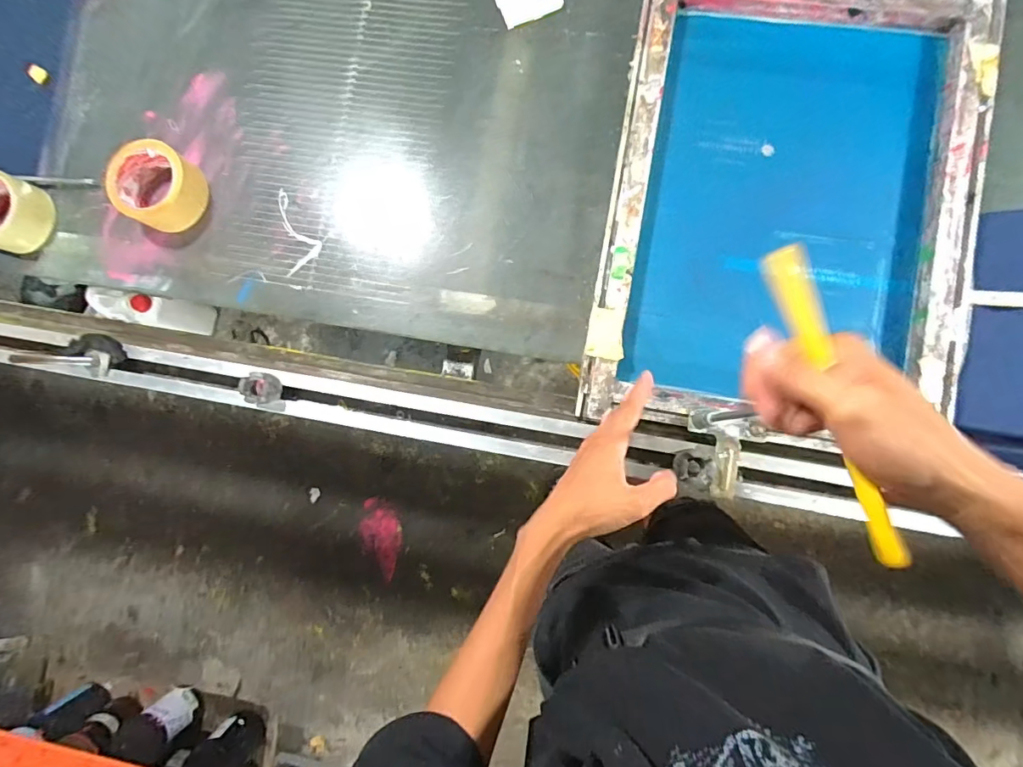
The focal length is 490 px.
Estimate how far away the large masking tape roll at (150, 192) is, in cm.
65.5
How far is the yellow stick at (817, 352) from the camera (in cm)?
27.0
